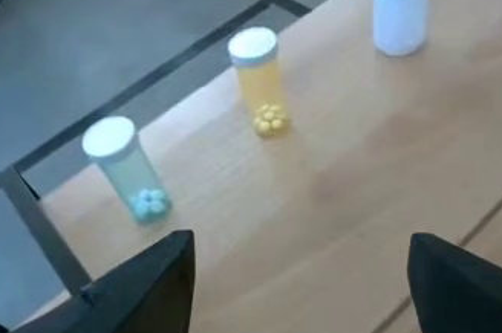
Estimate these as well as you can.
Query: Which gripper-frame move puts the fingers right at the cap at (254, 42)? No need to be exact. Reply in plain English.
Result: From the current fingertip position, the cap at (254, 42) is reached by moving 2cm to the left, 3cm up and 17cm forward.
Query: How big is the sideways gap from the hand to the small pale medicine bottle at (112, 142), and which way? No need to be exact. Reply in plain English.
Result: Taken left-right from the claw, the small pale medicine bottle at (112, 142) is located 8cm to the left.
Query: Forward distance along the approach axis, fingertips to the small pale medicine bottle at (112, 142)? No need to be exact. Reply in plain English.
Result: The fingertips would come level with the small pale medicine bottle at (112, 142) after a forward move of 13cm.
